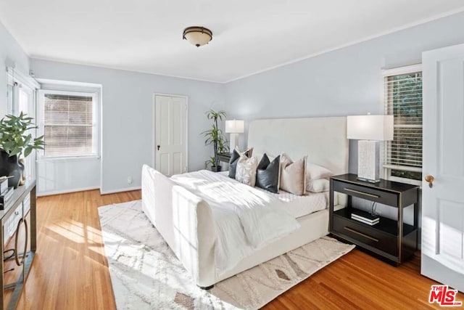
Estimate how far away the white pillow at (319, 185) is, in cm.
308.8
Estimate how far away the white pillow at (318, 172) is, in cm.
324.4
